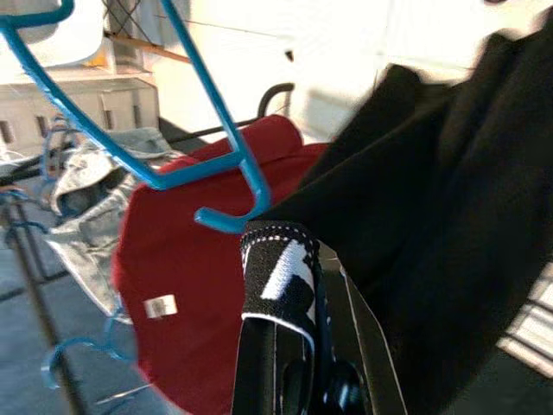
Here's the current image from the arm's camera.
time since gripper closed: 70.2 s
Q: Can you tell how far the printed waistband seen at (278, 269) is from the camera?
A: Somewhere near 8 cm.
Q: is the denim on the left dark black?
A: No, it's light blue.
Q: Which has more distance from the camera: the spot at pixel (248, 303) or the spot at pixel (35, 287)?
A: The spot at pixel (35, 287) is further.
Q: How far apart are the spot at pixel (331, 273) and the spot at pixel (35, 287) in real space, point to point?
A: Approximately 54 cm.
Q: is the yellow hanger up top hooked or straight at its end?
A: The hanger at the top is blue, not yellow, and its end is hooked.
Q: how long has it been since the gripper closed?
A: It has been 70.2 s since the gripper closed.
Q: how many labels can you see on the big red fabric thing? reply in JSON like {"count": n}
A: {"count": 1}
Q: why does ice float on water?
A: Ice floats because it is less dense than liquid water.
